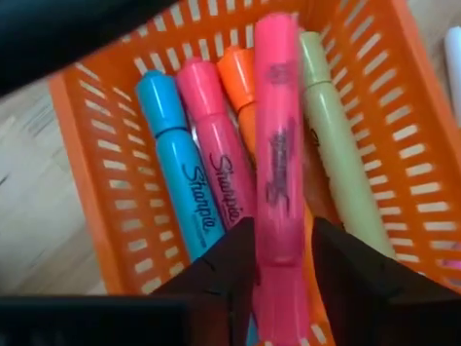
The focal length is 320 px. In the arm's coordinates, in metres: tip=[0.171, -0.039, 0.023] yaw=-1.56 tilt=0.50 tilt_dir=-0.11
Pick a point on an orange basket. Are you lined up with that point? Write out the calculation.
Orange basket: at (408, 146)
Going straight down, the gripper lands at: (286, 233)
Offset right in the picture ≈ 0.048 m
Offset up in the picture ≈ 0.031 m
Picture right, in the arm's axes = (cos(yaw), sin(yaw)) = (cos(-1.56), sin(-1.56)) = (0.011, -1.000)
Picture up, in the arm's axes = (-sin(yaw), cos(yaw)) = (1.000, 0.011)
Move = offset right · picture right + offset up · picture up = 0.048 · (0.011, -1.000) + 0.031 · (1.000, 0.011) = (0.032, -0.048) m
New position = tip + move = (0.171, -0.039) + (0.032, -0.048) = (0.203, -0.087) m
Length of the move = √(0.032² + (-0.048)²) = 0.058 m
Lined up (within 0.02 m)? 0.058 ≥ 0.02, so no
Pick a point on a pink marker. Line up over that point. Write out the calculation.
Pink marker: at (278, 167)
Going straight down, the gripper lands at: (286, 233)
Offset right in the picture ≈ -0.004 m
Offset up in the picture ≈ 0.021 m
Picture right, in the arm's axes = (cos(yaw), sin(yaw)) = (cos(-1.56), sin(-1.56)) = (0.011, -1.000)
Picture up, in the arm's axes = (-sin(yaw), cos(yaw)) = (1.000, 0.011)
Move = offset right · picture right + offset up · picture up = -0.004 · (0.011, -1.000) + 0.021 · (1.000, 0.011) = (0.021, 0.004) m
New position = tip + move = (0.171, -0.039) + (0.021, 0.004) = (0.192, -0.035) m
Length of the move = √(0.021² + 0.004²) = 0.021 m
Lined up already (within 0.02 m)? 0.021 ≥ 0.02, so no
